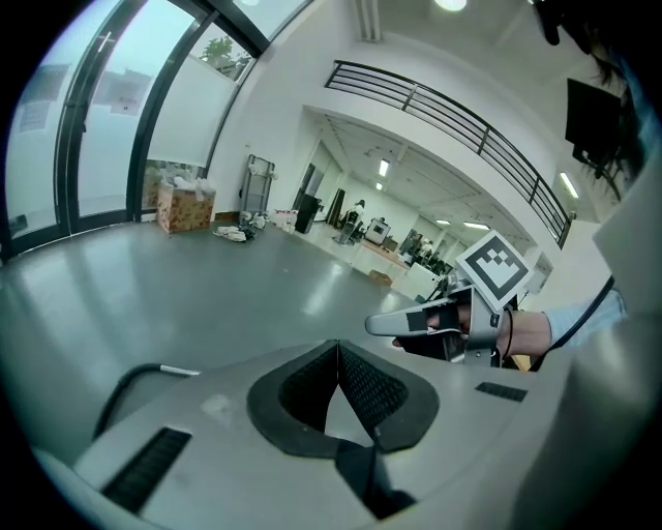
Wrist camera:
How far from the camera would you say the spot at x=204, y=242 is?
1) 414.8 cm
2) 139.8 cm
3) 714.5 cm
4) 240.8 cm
2
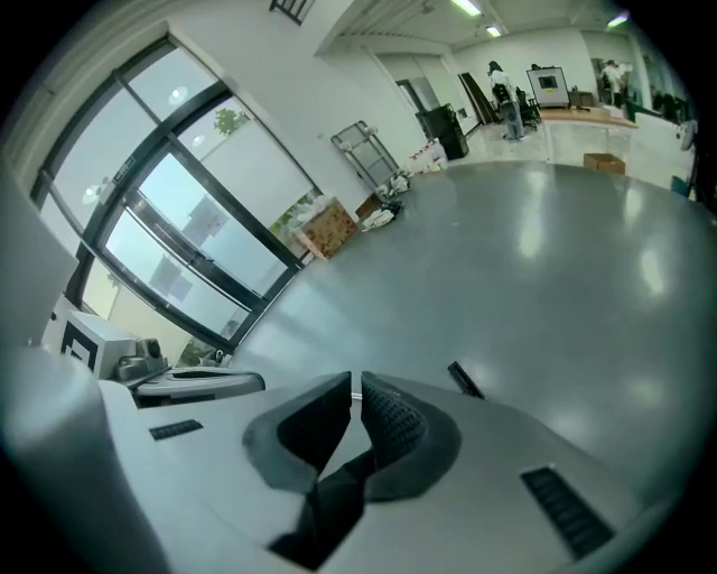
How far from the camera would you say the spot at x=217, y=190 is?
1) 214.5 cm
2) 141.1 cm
2
